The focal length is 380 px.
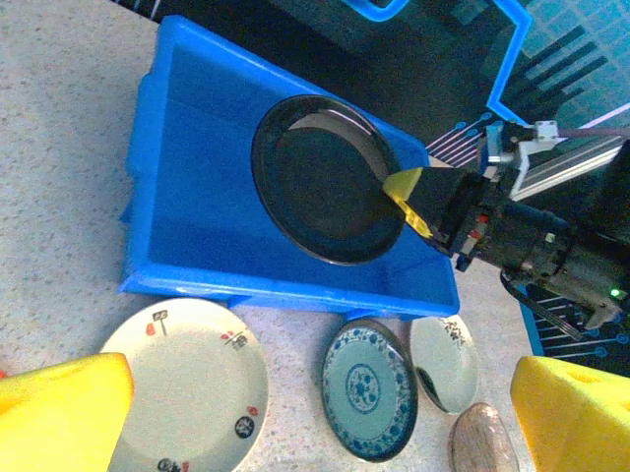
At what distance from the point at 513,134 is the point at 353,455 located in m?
0.34

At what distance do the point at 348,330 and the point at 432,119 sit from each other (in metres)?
0.41

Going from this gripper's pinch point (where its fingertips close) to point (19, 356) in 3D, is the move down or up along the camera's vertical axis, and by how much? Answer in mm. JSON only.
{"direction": "down", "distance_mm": 50}

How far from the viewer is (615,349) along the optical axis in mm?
674

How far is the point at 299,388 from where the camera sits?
1.280ft

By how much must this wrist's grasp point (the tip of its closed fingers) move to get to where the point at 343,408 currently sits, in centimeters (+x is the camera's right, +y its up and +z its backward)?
(2.9, -15.1, -31.5)

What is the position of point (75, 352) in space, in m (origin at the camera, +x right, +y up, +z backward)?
(-0.180, -0.088, -0.285)

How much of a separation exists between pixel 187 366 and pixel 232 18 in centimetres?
39.4

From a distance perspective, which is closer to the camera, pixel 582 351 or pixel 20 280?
pixel 20 280

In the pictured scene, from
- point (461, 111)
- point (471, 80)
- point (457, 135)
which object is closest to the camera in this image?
point (471, 80)

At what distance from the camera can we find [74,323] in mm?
292

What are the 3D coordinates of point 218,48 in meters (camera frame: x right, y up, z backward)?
(-0.092, 0.177, -0.360)

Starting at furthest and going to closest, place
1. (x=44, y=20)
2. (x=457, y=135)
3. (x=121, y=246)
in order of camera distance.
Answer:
1. (x=457, y=135)
2. (x=44, y=20)
3. (x=121, y=246)

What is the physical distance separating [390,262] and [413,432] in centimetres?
21.1

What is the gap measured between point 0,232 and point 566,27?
670 mm

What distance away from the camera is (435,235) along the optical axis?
0.33 meters

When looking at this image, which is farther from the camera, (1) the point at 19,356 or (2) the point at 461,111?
(2) the point at 461,111

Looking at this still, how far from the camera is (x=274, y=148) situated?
296 millimetres

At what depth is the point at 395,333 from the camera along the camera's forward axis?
506 millimetres

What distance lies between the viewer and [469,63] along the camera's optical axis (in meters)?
0.55

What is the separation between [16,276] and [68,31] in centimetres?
24.9

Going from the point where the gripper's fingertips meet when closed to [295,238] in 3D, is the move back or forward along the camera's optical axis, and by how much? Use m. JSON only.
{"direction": "forward", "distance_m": 0.182}

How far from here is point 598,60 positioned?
0.56 m

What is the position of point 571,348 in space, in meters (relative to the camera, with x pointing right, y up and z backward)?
(0.491, -0.217, -0.726)

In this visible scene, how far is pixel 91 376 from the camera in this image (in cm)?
7.9

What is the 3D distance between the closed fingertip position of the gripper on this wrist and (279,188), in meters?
0.21

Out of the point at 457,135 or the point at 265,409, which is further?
the point at 457,135
